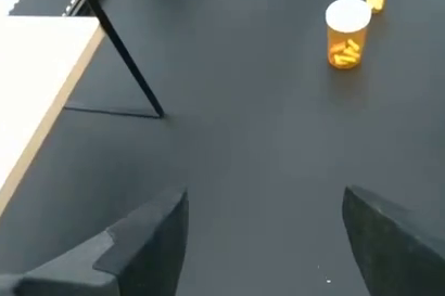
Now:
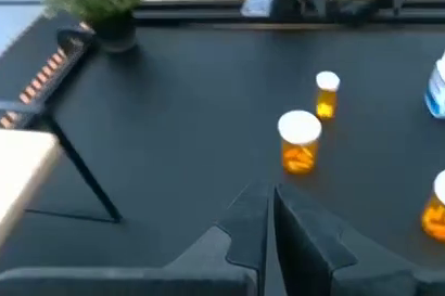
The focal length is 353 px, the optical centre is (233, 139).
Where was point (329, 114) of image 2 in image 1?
[379, 6]
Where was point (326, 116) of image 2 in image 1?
[375, 9]
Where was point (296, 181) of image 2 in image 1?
[341, 78]
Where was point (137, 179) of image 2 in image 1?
[178, 77]
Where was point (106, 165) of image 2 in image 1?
[148, 65]
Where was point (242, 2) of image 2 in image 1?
out of view
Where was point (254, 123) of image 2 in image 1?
[297, 18]
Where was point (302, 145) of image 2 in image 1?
[349, 37]
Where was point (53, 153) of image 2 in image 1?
[97, 37]
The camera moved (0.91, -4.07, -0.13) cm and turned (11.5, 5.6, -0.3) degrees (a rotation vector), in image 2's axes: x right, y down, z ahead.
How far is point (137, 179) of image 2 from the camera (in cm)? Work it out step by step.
Same point in image 1: (178, 77)
Lens distortion: small
Without the rotation = (178, 77) rotated by (-11.5, -5.6, 0.3) degrees = (143, 148)
Parallax in y = 148 - 179 = -31 px
Pixels from centre = 148 - 139 = 9 px
Depth = (focal length × move down - pixels from centre × move ahead) / parallax = (353 × (-4.07) - 9 × (-0.13)) / (-31) = (-1436.71 - (-1.17)) / (-31) = -1435.54 / (-31) = 46.3 cm
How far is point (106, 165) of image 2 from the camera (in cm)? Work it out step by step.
Same point in image 1: (148, 65)
Lens distortion: small
Without the rotation = (148, 65) rotated by (-11.5, -5.6, 0.3) degrees = (113, 135)
Parallax in y = 135 - 165 = -30 px
Pixels from centre = 135 - 139 = -4 px
Depth = (focal length × move down - pixels from centre × move ahead) / parallax = (353 × (-4.07) - (-4) × (-0.13)) / (-30) = (-1436.71 - 0.52) / (-30) = -1437.23 / (-30) = 47.9 cm
